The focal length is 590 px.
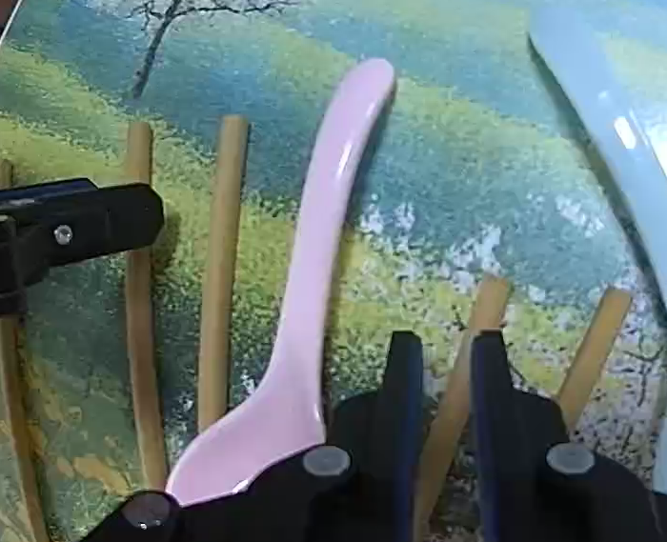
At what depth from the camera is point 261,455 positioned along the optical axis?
14.8cm

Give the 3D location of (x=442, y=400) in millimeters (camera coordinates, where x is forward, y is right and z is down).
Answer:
(141, 26, 33)

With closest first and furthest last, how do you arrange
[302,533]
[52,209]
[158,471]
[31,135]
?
1. [302,533]
2. [52,209]
3. [158,471]
4. [31,135]

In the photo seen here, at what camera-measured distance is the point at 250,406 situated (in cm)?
15.3

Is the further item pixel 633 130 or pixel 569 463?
pixel 633 130

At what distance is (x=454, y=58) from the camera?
0.149 meters

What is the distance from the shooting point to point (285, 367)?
0.151 m

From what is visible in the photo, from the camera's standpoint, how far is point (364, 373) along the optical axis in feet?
0.500

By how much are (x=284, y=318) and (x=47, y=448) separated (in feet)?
0.433

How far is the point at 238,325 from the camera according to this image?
0.171 m

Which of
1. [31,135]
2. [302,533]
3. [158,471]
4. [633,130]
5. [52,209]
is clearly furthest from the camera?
[31,135]

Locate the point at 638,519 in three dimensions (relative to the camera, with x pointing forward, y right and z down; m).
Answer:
(0.060, 0.035, 0.032)

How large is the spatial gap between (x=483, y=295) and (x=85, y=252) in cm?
10.5

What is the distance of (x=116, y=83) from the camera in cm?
20.7

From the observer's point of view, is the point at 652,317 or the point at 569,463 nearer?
the point at 569,463

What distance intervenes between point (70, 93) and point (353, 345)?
6.37 inches

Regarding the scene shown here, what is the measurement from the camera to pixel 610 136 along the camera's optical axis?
0.393 feet

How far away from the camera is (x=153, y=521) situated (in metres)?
0.072

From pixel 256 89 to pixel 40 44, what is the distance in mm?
139

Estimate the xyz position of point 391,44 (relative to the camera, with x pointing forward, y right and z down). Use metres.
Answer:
(0.158, 0.015, -0.065)

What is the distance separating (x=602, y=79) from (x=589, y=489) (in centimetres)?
9.8

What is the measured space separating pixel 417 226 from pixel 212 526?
9.6 centimetres

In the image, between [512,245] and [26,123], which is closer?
[512,245]
